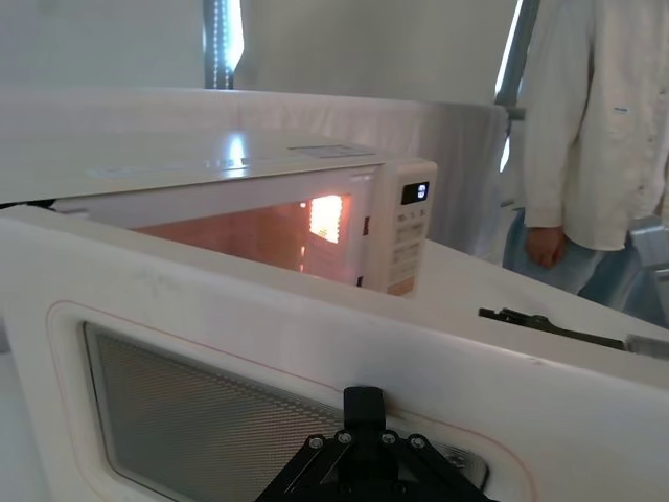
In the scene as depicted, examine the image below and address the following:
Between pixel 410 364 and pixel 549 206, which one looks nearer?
pixel 410 364

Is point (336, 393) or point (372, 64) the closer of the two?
point (336, 393)

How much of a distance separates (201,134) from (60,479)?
1.321 feet

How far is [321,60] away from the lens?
1071 millimetres

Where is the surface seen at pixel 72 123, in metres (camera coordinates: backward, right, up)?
(-0.520, -0.336, 0.161)

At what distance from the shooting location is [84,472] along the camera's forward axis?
28.2 centimetres

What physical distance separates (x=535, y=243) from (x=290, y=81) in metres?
0.711

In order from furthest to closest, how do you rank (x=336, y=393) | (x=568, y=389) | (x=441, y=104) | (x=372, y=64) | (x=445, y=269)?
(x=372, y=64) → (x=441, y=104) → (x=445, y=269) → (x=336, y=393) → (x=568, y=389)

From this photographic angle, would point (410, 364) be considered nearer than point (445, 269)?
Yes

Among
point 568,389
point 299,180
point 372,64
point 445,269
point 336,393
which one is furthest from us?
point 372,64

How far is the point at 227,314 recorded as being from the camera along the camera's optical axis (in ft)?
0.622

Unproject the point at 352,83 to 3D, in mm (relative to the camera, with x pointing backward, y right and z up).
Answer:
(-1175, 41, 477)

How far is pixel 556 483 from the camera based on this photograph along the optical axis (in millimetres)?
172

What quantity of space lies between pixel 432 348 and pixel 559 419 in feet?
0.190

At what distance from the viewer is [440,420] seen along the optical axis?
0.178 meters

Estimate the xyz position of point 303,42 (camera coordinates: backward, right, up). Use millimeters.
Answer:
(-1013, -85, 512)

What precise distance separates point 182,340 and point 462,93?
166.7 cm

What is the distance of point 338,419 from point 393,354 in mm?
48

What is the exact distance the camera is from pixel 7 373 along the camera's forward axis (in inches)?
18.19

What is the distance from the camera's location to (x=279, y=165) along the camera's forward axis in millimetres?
396

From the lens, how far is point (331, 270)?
496 mm

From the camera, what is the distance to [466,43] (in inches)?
60.33

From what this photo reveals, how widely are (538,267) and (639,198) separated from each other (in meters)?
0.260
